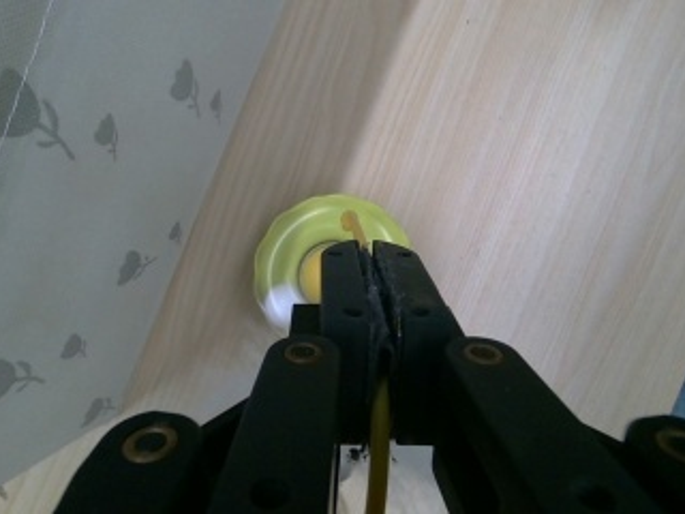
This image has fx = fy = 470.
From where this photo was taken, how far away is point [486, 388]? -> 0.066 metres
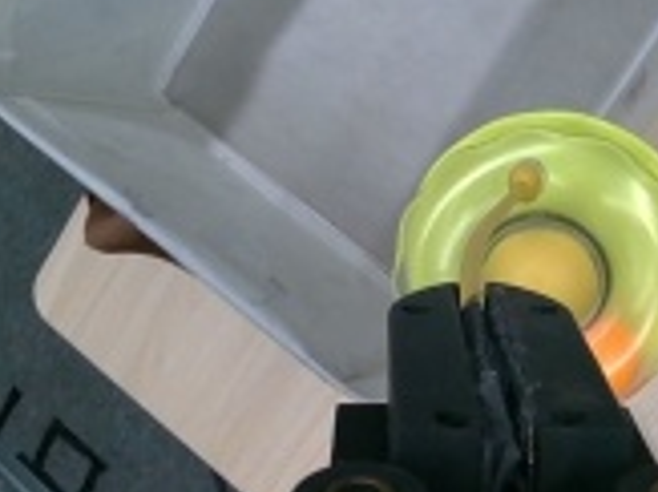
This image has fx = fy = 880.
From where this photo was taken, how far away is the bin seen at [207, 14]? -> 0.589 metres
